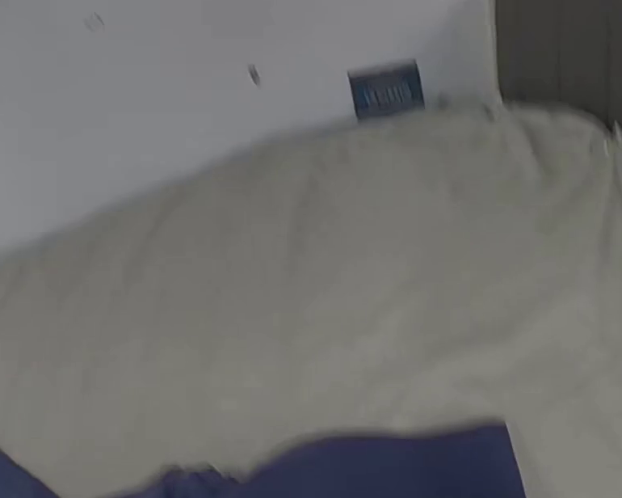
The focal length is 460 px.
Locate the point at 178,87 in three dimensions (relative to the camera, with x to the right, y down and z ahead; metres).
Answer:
(-0.341, -0.415, 1.124)

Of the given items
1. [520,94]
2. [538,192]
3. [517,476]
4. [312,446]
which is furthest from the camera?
[520,94]

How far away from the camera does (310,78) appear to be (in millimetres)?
1147

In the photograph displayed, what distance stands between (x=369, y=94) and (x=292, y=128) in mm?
212

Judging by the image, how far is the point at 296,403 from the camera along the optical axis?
35.4cm

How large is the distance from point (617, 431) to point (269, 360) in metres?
0.295

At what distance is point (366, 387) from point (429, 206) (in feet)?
0.963

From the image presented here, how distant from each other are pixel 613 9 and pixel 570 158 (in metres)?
0.263

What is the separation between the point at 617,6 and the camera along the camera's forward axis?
0.545 meters

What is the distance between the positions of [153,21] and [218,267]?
2.616 ft

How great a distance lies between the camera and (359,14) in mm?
1084

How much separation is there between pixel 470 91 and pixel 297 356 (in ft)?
3.382

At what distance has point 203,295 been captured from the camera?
21.29 inches

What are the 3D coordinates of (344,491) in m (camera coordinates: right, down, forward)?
(0.016, 0.144, 0.247)

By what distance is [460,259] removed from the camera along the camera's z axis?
1.488 feet

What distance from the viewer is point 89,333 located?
21.96 inches

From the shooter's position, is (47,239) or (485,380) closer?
(485,380)

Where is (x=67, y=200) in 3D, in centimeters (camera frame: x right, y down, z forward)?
(-67.5, -17.0, 120.3)

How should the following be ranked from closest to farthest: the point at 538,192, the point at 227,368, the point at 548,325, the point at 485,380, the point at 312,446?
the point at 312,446 → the point at 485,380 → the point at 548,325 → the point at 227,368 → the point at 538,192

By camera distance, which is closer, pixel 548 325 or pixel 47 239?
pixel 548 325

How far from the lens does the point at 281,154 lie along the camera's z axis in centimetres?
96.4

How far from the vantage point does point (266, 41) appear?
3.605 feet
